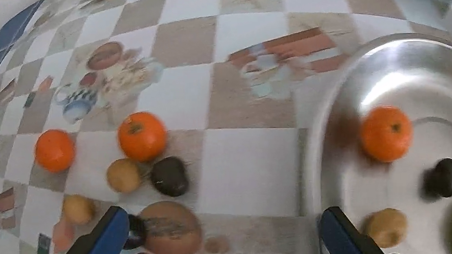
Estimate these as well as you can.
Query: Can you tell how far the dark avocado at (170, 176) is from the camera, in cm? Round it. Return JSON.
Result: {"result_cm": 16}
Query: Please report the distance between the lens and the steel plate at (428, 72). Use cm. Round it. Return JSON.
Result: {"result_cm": 15}
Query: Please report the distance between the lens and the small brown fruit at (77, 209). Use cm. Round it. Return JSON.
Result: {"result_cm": 16}
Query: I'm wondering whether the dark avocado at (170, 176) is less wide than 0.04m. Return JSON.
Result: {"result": true}
